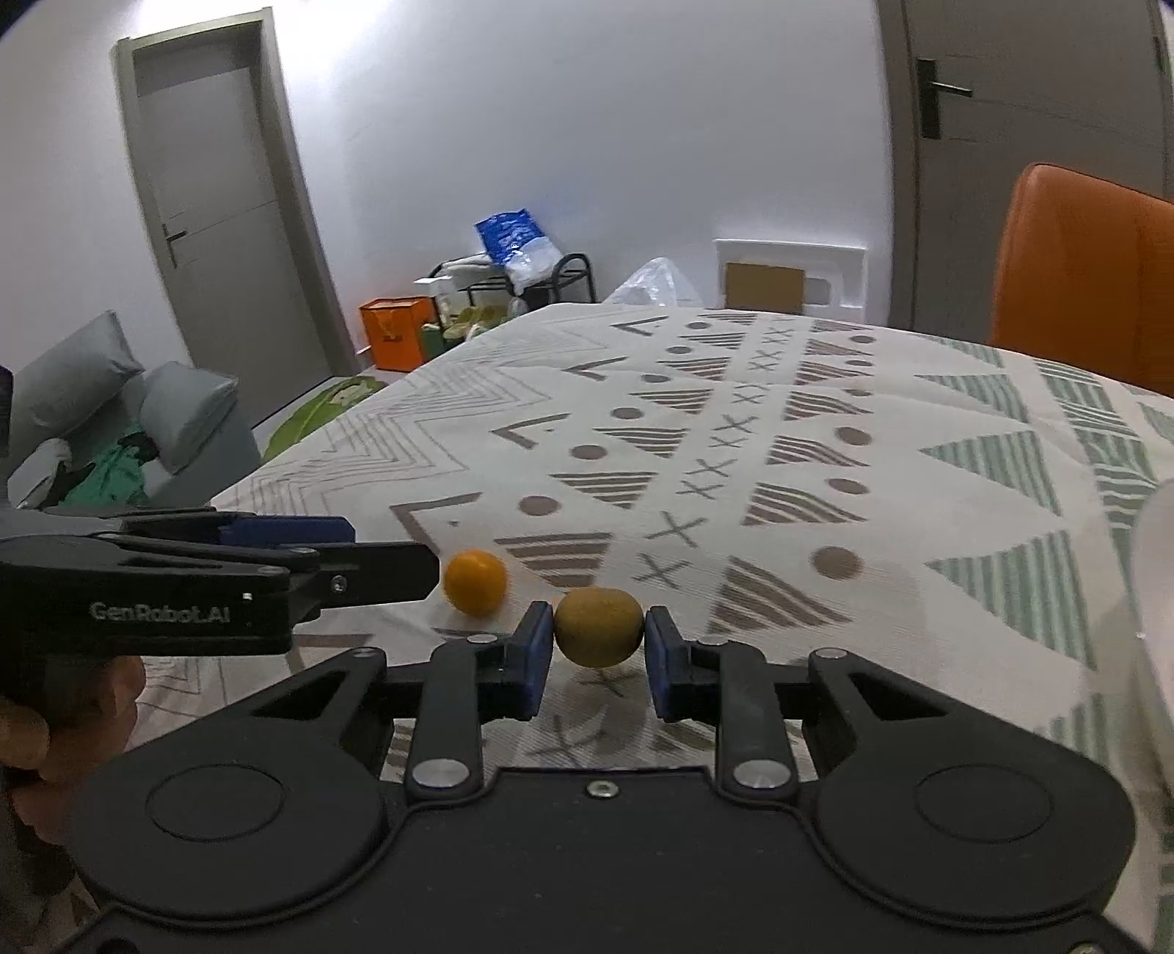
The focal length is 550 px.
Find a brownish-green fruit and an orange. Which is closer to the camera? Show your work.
Brownish-green fruit: at (599, 626), depth ≈ 12.9 cm
Orange: at (475, 582), depth ≈ 19.5 cm
Depths: 12.9 < 19.5
Closer: brownish-green fruit
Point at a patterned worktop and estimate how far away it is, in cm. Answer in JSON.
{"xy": [844, 456], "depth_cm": 24.4}
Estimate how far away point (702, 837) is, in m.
0.05
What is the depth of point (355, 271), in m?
2.41
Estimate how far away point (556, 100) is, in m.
1.50
